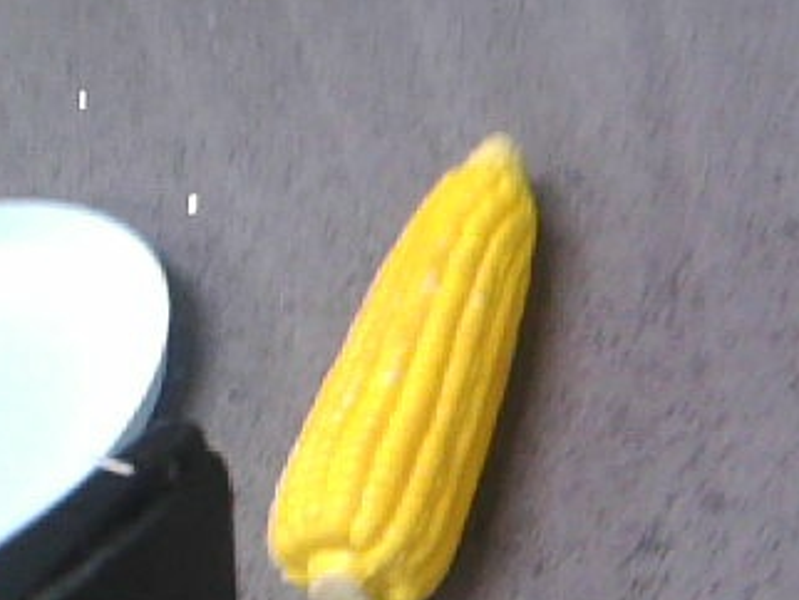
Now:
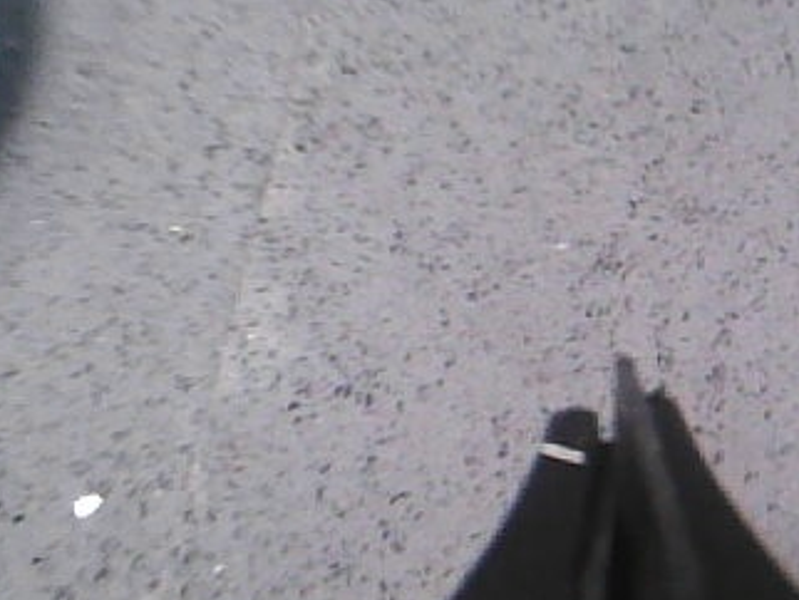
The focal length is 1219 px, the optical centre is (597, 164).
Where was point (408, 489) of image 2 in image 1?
out of view
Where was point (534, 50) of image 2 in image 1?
[590, 379]
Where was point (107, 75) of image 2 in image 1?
[252, 400]
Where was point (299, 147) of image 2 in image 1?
hidden
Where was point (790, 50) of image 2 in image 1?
[795, 379]
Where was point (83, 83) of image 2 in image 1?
[232, 406]
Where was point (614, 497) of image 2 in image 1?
on the gripper
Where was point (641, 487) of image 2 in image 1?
on the gripper
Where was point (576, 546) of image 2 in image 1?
on the gripper
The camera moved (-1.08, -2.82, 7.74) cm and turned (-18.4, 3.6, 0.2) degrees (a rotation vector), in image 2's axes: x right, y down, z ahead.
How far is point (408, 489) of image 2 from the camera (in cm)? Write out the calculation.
Same point in image 1: out of view, so can't triangulate
Depth by eye ≈ 25.0 cm
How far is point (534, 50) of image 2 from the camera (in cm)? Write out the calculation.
Same point in image 1: (590, 379)
Lens distortion: small
Without the rotation = (590, 379) rotated by (18.4, -3.6, -0.2) degrees = (513, -16)
Parallax in y = -16 - 50 = -66 px
Pixels from centre = -16 - 164 = -180 px
Depth = (focal length · move down - pixels from centre · move ahead) / parallax = (1219 · (-2.82) - (-180) · 7.74) / (-66) = (-3437.58 - (-1393.2)) / (-66) = -2044.38 / (-66) = 31.0 cm
